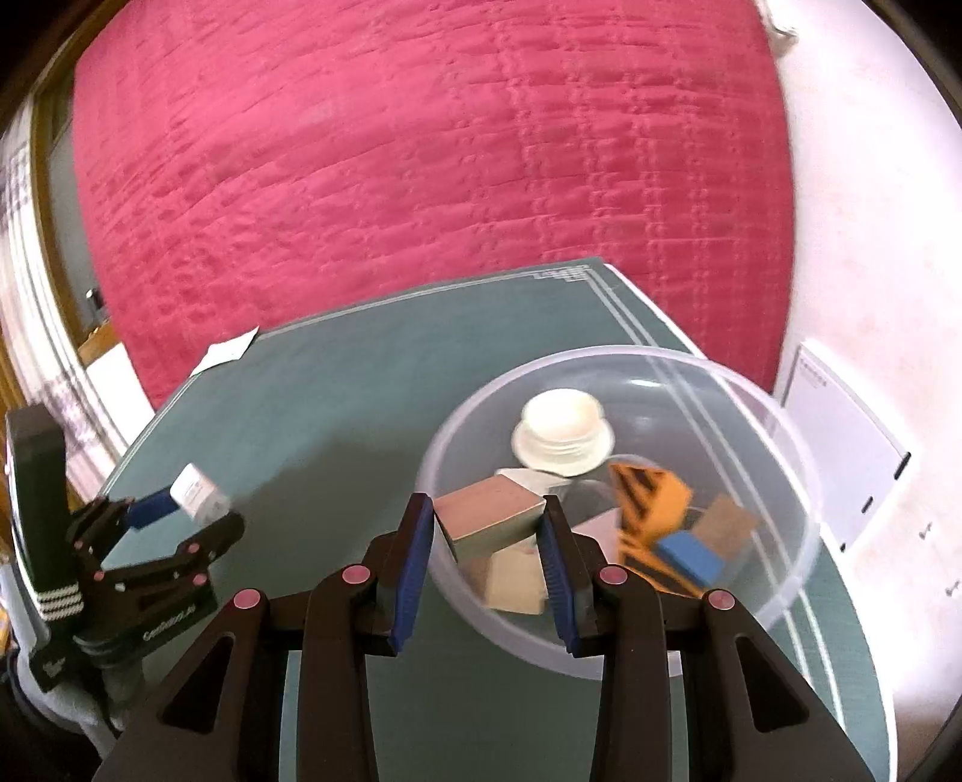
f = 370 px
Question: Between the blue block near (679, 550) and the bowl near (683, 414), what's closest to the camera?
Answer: The blue block is in front.

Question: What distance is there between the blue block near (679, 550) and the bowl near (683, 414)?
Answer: Just about 139 mm.

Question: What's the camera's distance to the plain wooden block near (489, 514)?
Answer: The depth is 109 mm.

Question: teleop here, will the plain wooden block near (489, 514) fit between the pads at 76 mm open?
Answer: Yes

